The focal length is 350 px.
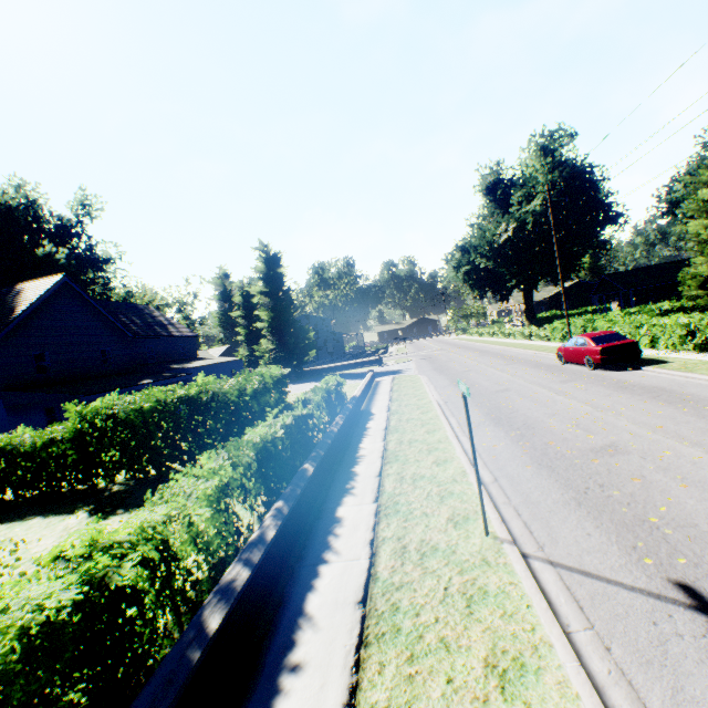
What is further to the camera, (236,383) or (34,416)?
(34,416)

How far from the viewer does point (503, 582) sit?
442cm

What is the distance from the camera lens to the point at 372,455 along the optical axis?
10.0 meters

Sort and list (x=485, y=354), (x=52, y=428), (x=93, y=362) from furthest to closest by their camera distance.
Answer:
(x=485, y=354) > (x=93, y=362) > (x=52, y=428)

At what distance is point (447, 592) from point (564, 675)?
1.43 metres

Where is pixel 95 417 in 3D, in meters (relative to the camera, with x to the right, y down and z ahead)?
(-8.18, 2.01, 11.21)

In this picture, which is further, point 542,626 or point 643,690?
point 542,626

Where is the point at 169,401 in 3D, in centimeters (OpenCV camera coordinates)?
(-571, 146, 1097)

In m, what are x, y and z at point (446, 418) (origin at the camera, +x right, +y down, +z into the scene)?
(3.36, 2.36, 12.88)

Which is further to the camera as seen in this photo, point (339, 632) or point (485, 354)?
point (485, 354)

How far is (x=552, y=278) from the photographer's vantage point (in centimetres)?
4281

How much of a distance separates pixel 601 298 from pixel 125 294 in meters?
72.2

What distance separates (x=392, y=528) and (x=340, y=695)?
2.83 m

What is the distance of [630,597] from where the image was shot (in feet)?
13.1

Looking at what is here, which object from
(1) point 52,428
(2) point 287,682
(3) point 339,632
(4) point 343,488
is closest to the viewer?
(2) point 287,682

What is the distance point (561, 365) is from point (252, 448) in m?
18.6

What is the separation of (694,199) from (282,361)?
3851 cm

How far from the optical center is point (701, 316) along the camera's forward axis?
52.6ft

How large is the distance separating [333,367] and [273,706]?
38100 mm

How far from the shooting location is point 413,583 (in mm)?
4676

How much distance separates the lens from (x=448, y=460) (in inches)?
339

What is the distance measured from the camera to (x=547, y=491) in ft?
21.7

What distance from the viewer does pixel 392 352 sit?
197 feet
